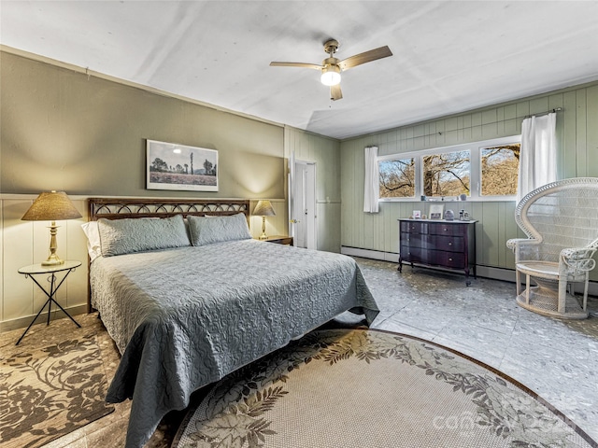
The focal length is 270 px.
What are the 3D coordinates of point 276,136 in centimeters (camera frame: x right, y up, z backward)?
(-42, 159, -495)

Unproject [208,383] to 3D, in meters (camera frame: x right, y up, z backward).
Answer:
(-0.51, -0.89, -1.53)

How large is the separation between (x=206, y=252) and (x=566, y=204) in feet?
13.8

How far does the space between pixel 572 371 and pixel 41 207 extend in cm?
439

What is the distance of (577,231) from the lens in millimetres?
3154

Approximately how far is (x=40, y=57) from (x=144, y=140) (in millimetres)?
1131

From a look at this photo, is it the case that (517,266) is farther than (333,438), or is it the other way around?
(517,266)

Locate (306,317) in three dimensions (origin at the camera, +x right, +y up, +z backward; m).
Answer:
(0.05, -0.72, -2.11)

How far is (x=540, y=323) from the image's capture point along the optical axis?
2.66 m

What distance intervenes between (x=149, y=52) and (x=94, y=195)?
1.66 m

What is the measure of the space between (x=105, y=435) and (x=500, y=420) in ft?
6.90

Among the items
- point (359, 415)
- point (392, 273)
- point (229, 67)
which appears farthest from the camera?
point (392, 273)

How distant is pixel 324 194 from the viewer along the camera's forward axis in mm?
5973

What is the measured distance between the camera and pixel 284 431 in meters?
1.43

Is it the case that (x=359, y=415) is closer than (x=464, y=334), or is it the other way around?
(x=359, y=415)

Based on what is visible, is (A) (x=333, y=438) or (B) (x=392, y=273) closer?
(A) (x=333, y=438)

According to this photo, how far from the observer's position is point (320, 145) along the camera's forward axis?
229 inches

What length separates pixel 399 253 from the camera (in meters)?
5.07

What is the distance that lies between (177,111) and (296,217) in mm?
3013

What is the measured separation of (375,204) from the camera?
5574mm

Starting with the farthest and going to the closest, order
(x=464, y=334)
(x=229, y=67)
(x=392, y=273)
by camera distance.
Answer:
1. (x=392, y=273)
2. (x=229, y=67)
3. (x=464, y=334)

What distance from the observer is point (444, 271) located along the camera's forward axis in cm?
466

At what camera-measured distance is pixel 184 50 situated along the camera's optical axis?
2.64 m
